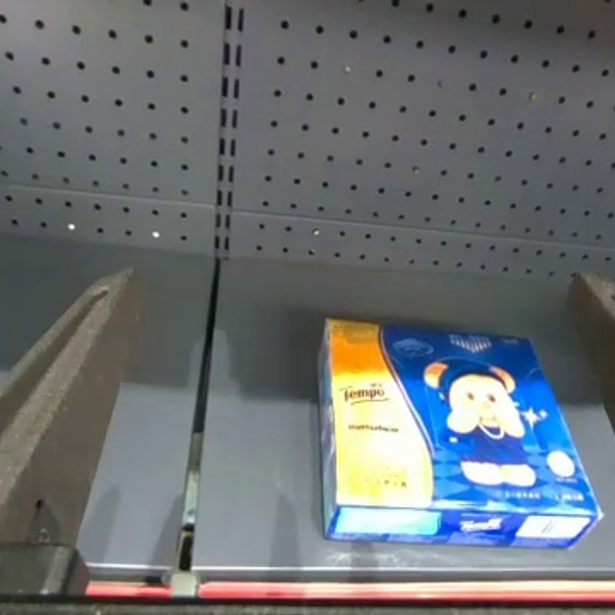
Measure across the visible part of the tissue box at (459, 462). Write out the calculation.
Real size ≈ 14.5 cm
Edges: (456, 542), (464, 333)
Apparent size = √((464 - 456)² + (542 - 333)²) = 209 px
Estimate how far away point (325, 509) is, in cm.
34.4
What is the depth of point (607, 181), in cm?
48.5
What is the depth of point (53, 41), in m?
0.392
